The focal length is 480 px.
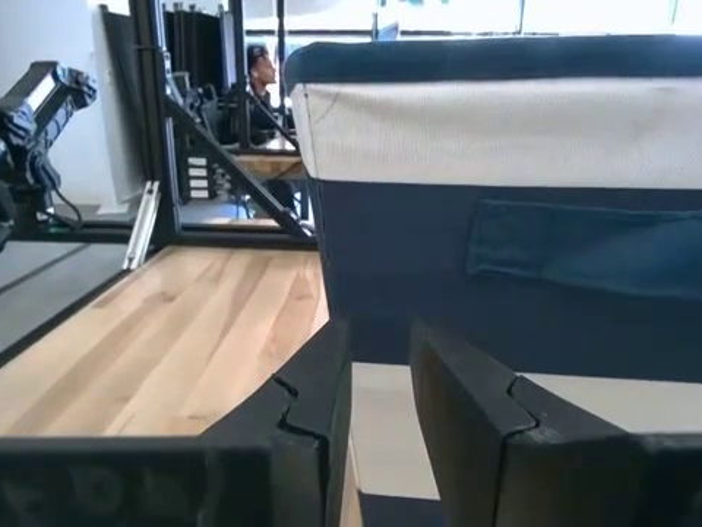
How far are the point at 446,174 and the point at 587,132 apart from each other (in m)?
0.036

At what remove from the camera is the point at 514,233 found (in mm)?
133

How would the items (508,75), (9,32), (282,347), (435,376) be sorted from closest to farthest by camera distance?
(435,376) < (508,75) < (282,347) < (9,32)

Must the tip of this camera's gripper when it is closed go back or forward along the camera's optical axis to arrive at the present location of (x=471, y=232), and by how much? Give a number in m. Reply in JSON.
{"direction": "forward", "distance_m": 0.027}

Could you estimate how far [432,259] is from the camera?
0.141 m

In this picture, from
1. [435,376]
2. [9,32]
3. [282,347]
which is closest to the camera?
[435,376]

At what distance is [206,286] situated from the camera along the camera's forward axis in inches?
24.50

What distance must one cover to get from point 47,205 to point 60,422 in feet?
1.828

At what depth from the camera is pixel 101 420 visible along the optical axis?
0.363 m

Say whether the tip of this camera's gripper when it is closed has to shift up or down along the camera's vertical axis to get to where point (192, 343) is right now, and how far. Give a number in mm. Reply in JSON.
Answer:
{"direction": "down", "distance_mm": 62}

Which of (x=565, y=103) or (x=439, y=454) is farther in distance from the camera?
(x=565, y=103)

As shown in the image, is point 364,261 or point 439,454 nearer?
point 439,454

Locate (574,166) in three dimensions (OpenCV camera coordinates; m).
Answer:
(0.058, -0.025, 0.123)

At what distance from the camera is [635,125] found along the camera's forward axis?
118 mm

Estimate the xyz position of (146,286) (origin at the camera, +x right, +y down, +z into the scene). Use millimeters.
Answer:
(-268, 30, 621)

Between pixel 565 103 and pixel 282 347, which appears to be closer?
pixel 565 103

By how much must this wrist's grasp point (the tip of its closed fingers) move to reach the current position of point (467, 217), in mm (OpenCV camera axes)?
(23, -32, 25)

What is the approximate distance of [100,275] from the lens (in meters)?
0.653

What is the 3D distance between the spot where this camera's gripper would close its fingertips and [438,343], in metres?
0.022

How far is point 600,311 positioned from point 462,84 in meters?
0.077

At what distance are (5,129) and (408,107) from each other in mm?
719

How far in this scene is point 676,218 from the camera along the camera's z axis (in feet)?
0.396

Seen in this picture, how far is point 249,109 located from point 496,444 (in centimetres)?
262.5

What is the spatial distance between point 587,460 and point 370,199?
0.101 m

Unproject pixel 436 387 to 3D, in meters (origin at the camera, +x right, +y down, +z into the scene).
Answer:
(0.015, 0.022, 0.085)

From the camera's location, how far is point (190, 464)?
0.034 m

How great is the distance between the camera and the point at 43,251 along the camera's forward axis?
2.493 ft
